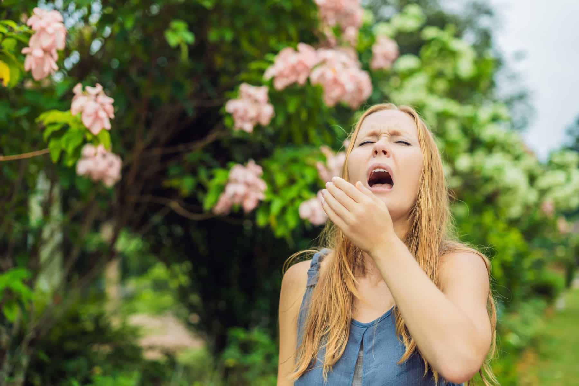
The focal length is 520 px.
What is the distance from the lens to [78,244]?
3.43m

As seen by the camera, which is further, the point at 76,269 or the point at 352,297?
the point at 76,269

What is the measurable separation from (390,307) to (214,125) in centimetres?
296

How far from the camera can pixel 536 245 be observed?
9383mm

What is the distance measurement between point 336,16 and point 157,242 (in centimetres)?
259

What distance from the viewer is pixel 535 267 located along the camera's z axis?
10.1 metres

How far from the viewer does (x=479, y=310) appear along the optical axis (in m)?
1.13

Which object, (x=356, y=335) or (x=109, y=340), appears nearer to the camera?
(x=356, y=335)

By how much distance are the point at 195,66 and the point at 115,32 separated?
659 mm

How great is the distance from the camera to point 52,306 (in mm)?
3217

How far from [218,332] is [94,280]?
1297 mm

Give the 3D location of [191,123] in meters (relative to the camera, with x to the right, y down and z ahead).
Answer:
(-0.77, -0.54, 4.03)

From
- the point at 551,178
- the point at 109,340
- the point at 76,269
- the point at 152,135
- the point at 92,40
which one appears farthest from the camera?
the point at 551,178

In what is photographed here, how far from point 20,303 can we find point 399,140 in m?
1.87

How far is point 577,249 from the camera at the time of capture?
17.0 meters

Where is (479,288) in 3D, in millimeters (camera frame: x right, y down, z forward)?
(434, 218, 1179)

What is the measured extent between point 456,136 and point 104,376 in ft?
16.9

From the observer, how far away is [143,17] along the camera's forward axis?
2748 millimetres

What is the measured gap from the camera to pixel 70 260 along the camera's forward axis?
3461 millimetres

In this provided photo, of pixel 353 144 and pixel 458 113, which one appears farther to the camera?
pixel 458 113

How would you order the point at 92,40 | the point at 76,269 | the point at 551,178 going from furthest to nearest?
the point at 551,178 > the point at 76,269 > the point at 92,40

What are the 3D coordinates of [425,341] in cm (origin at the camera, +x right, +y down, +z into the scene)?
(27, 29, 101)

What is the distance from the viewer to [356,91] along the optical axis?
2.87 m
